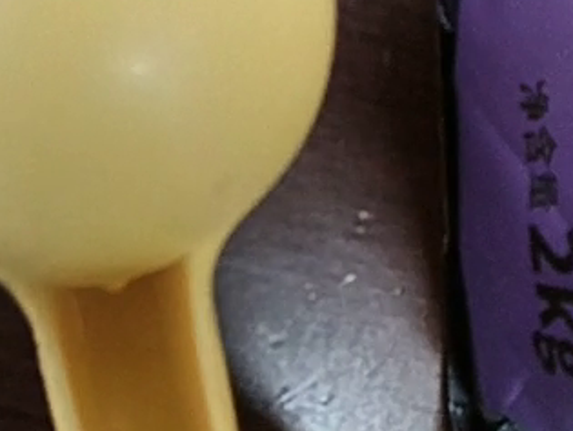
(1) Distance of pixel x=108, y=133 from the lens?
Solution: Measured from the camera, pixel x=108, y=133 is 5.3cm away.
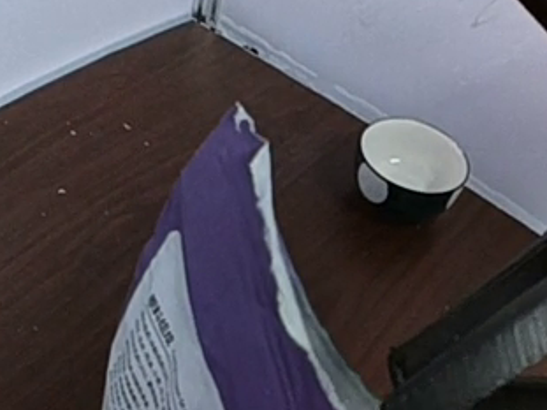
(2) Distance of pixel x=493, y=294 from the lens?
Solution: Measured from the camera, pixel x=493, y=294 is 14.2cm away.
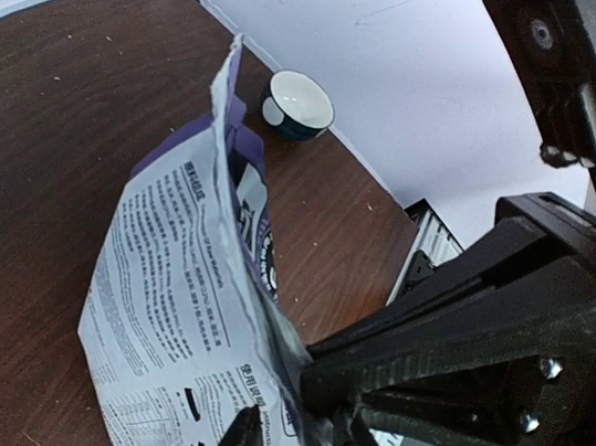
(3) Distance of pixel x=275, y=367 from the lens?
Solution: Measured from the camera, pixel x=275, y=367 is 8.8cm away.
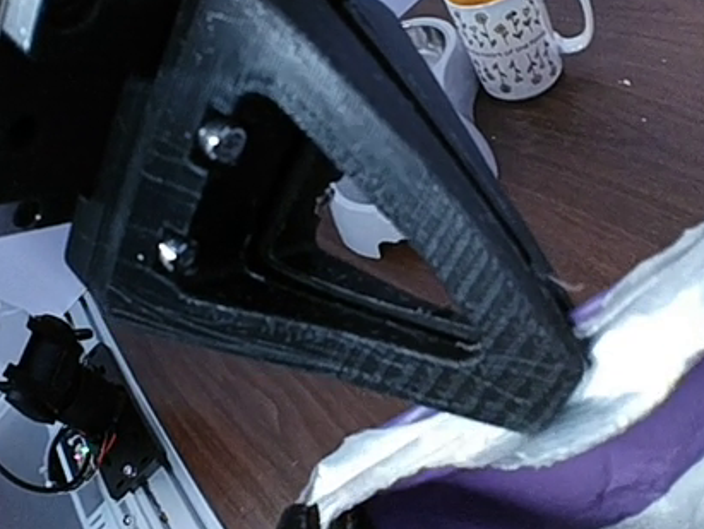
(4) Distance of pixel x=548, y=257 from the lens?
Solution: Measured from the camera, pixel x=548, y=257 is 43.2cm away.
